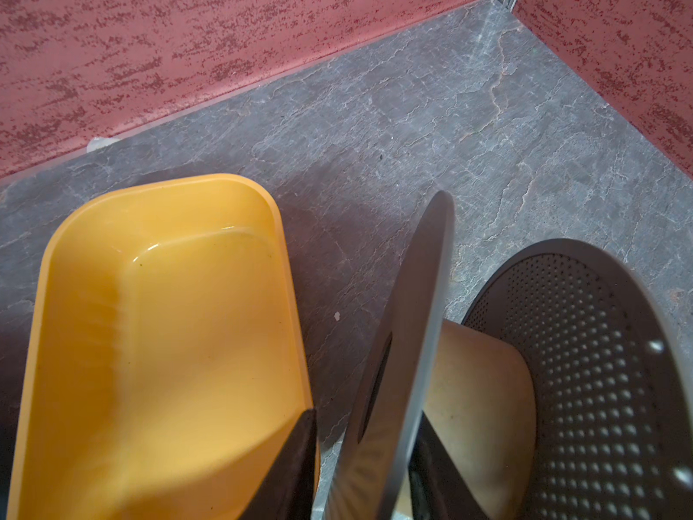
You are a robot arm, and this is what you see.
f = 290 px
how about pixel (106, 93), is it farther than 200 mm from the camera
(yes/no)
yes

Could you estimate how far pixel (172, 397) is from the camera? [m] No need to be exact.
The camera is 0.24 m from pixel (172, 397).

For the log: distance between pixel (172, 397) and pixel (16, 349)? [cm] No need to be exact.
~14 cm

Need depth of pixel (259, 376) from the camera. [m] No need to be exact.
Looks like 0.25 m.

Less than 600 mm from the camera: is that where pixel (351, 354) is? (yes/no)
yes

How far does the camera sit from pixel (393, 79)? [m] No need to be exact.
Roughly 0.38 m from the viewpoint.

